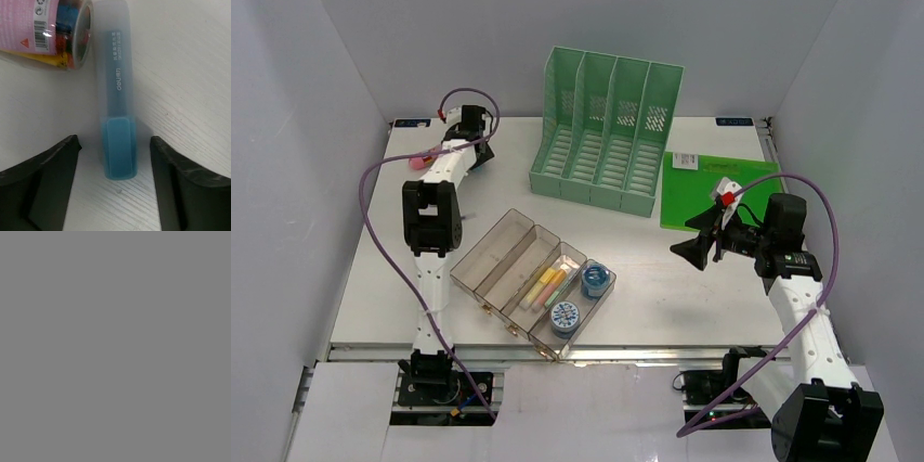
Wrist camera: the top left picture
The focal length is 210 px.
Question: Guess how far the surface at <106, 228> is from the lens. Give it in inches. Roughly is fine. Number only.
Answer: 6

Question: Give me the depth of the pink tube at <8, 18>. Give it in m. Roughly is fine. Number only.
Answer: 0.10

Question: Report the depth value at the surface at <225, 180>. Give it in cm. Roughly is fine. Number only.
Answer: 7

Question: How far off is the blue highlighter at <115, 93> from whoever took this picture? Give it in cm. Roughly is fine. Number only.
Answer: 14

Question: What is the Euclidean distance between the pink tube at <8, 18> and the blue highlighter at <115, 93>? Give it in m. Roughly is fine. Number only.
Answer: 0.07

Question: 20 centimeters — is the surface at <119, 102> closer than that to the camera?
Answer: yes

